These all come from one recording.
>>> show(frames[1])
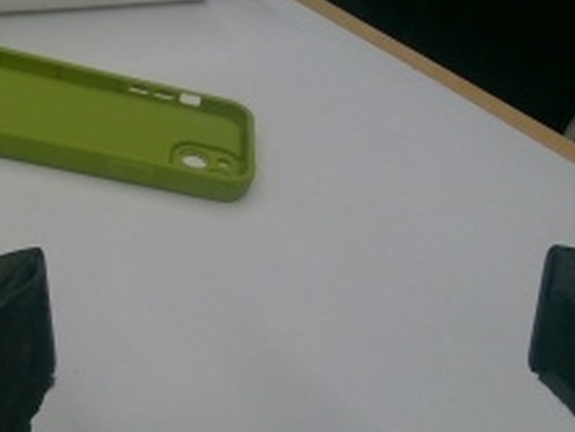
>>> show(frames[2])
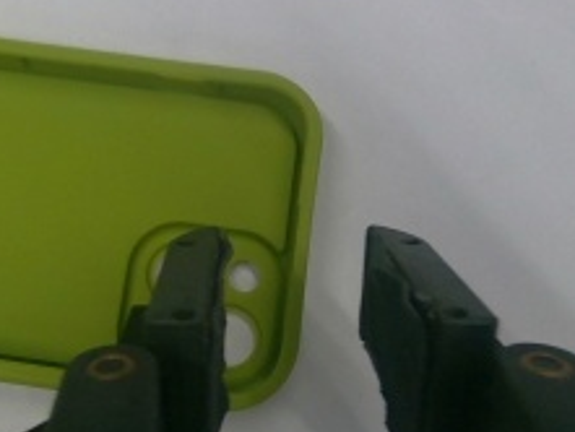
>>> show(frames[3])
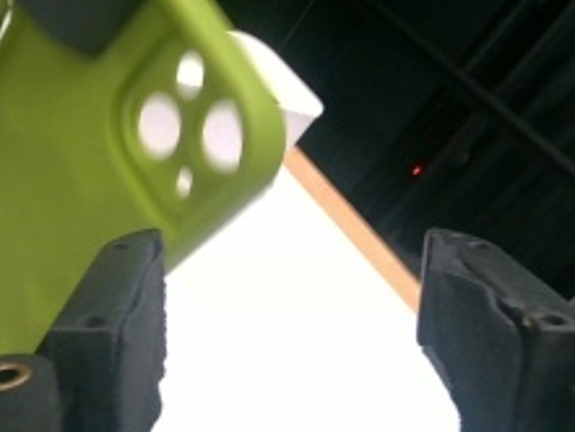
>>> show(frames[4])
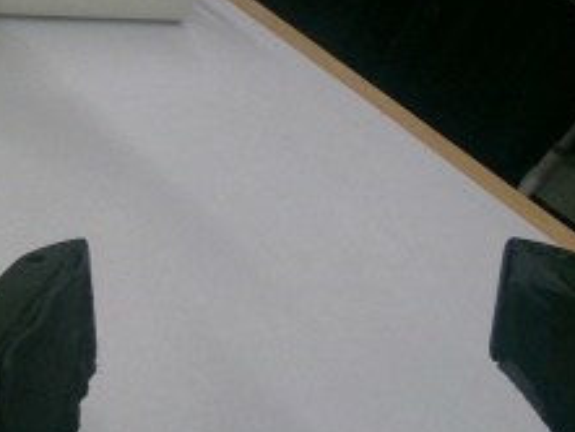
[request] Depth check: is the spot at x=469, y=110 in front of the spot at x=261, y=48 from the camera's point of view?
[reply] no
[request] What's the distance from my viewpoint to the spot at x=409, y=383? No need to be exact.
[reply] 24 cm
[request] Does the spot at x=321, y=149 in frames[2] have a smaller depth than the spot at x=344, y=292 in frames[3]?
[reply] yes
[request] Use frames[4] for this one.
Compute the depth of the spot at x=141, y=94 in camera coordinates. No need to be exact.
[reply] 33 cm
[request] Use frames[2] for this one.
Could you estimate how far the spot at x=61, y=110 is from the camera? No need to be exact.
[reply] 13 cm
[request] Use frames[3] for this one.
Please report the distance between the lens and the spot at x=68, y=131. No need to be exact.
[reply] 13 cm
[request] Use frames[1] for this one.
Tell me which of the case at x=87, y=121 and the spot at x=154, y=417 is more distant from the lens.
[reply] the case at x=87, y=121
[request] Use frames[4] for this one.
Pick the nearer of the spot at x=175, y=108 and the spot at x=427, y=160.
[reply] the spot at x=175, y=108
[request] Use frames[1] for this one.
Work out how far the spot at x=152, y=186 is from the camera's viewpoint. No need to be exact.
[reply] 25 cm
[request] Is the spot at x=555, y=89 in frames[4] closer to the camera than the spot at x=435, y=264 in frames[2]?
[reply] no
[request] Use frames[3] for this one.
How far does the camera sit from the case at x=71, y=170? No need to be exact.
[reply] 13 cm
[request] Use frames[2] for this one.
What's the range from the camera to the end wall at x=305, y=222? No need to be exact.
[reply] 13 cm
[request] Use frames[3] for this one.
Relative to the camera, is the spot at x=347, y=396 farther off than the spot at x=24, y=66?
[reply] yes
